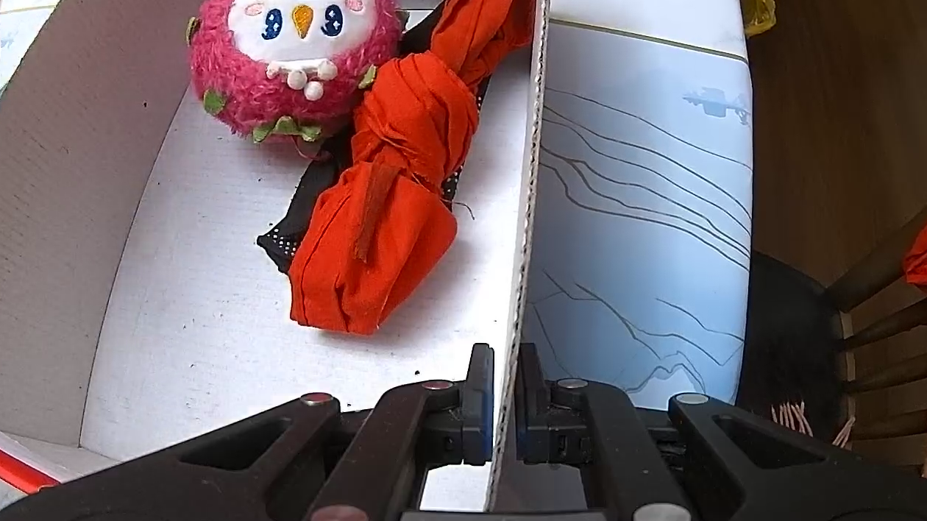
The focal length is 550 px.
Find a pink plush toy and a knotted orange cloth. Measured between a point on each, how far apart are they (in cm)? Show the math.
Pink plush toy: at (288, 39), depth ~ 19.6 cm
Knotted orange cloth: at (378, 231), depth ~ 19.7 cm
Difference across the image ~ 8.4 cm
Depth difference = 19.7 - 19.6 = 0.1 cm
Straight-line distance = sqrt(difference across the image**2 + depth difference**2) = sqrt(8.4**2 + 0.1**2) = 8.4 cm
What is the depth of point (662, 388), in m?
0.20
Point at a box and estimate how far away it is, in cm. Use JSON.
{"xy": [104, 314], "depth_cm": 21.7}
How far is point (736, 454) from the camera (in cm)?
7.0
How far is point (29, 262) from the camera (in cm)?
16.7
